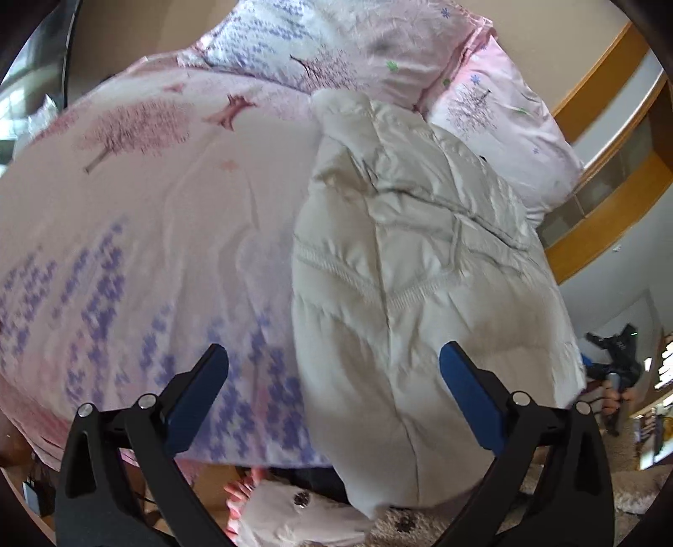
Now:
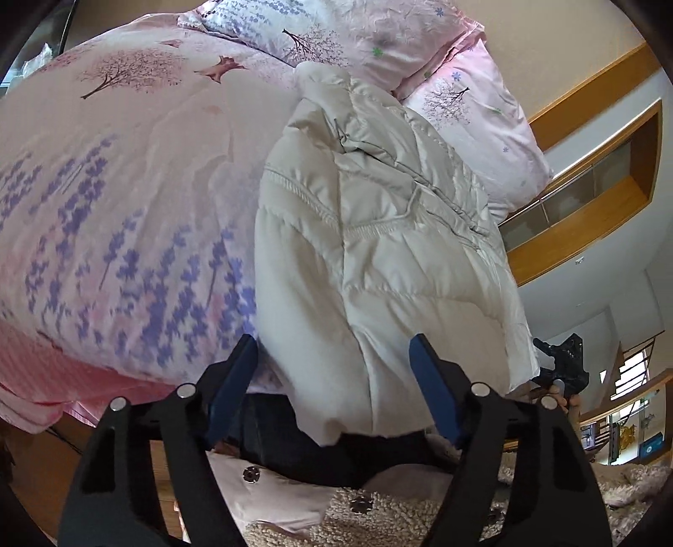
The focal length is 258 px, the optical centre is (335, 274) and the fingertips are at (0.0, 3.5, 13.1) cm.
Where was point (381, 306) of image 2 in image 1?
[429, 385]
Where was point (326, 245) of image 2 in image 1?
[370, 328]
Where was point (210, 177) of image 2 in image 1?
[236, 255]
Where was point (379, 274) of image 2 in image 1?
[426, 346]
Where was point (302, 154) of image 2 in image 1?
[332, 217]
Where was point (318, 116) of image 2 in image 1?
[344, 159]
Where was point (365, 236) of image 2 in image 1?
[409, 303]
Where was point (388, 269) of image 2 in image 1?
[436, 338]
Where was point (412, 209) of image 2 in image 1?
[456, 258]
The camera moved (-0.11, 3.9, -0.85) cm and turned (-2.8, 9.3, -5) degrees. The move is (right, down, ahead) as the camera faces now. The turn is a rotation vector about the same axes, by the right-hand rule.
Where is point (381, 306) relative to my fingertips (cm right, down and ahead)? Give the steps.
In image 1: (429, 385)
Lens distortion: too large to triangulate
Depth: about 13.3 cm
Right of the camera = (x - centre x) * depth / focal length = (381 - 335) * 13.3 / 258 = 2.4 cm
Down from the camera = (y - centre y) * depth / focal length = (306 - 274) * 13.3 / 258 = 1.6 cm
Offset = (right, down, depth) - fingertips = (2.4, 1.6, 13.3) - (0.0, 3.5, 13.1) = (2.4, -1.9, 0.2) cm
Is that point where the fingertips would close? maybe
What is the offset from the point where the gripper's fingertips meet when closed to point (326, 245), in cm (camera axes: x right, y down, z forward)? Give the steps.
In image 1: (370, 328)
Lens distortion: small
With the camera's turn undone = (370, 328) rotated by (2.8, -9.3, 5) degrees = (324, 316)
Shift in y = 316 - 245 = 71 px
Pixels from centre = 316 - 274 = 42 px
Depth = (focal length * move down - pixels from centre * move ahead) / shift = (258 * 3.9 - 42 * (-0.85)) / 71 = (1006.2 - (-35.7)) / 71 = 1041.9 / 71 = 14.7 cm
Right of the camera = (x - centre x) * depth / focal length = (326 - 335) * 14.7 / 258 = -0.5 cm
Down from the camera = (y - centre y) * depth / focal length = (245 - 274) * 14.7 / 258 = -1.7 cm
Offset = (right, down, depth) - fingertips = (-0.5, -1.7, 14.7) - (0.0, 3.5, 13.1) = (-0.5, -5.2, 1.6) cm
Is that point where the fingertips would close? no
